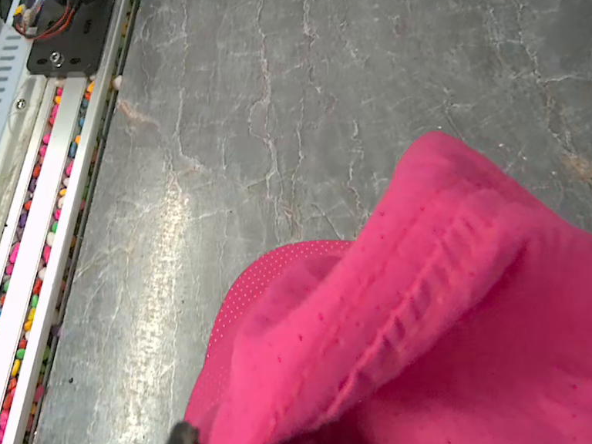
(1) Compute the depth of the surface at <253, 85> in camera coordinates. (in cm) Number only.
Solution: 41.0
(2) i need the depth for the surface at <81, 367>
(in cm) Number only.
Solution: 35.9
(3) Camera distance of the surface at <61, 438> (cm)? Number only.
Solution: 34.7
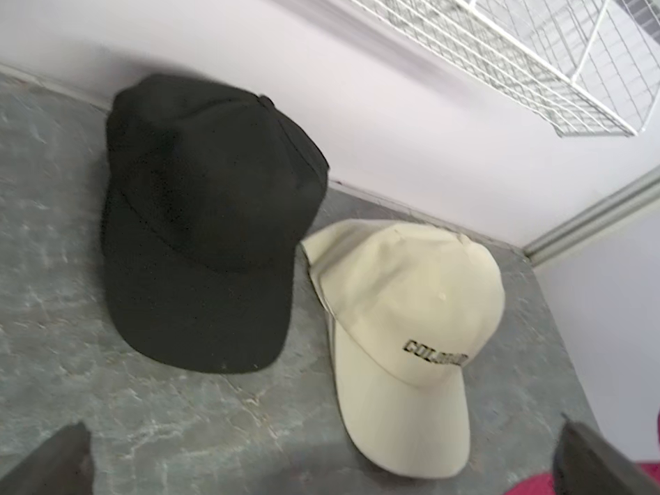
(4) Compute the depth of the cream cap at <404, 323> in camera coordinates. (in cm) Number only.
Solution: 46.3
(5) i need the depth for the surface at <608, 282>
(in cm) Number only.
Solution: 80.2
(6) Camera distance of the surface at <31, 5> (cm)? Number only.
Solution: 38.0
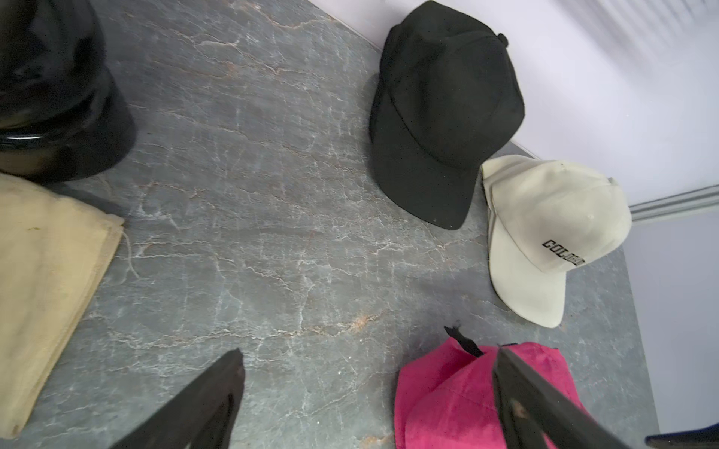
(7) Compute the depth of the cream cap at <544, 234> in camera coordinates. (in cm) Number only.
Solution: 35.6
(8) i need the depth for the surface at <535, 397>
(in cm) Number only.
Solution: 7.2
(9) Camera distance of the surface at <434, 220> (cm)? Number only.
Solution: 31.2
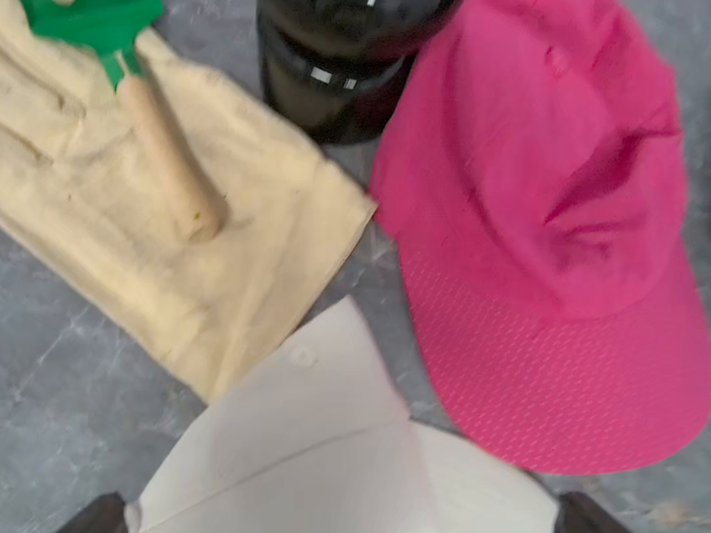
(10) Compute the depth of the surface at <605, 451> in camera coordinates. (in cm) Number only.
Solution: 22.2
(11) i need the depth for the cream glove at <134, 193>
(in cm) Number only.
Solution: 22.8
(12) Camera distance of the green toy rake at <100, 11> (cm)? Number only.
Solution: 23.4
